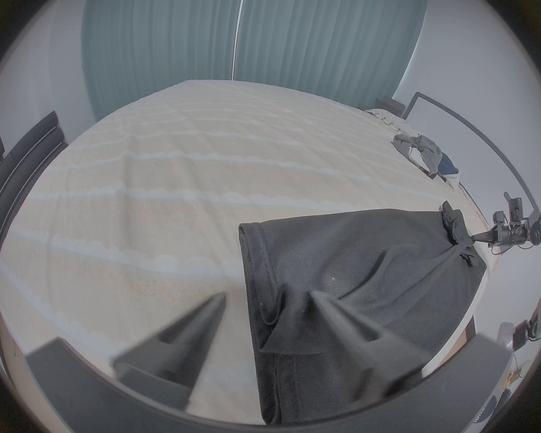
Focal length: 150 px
(1) In this picture, how far from the camera is the spot at (x=323, y=251) in meters? Just the number.
Solution: 0.130
(2) In this picture, how far from the camera is the spot at (x=207, y=232) in meters? Just the number.
Solution: 0.130
(3) In this picture, how far from the camera is the spot at (x=137, y=135) in meters? Just the number.
Solution: 0.217
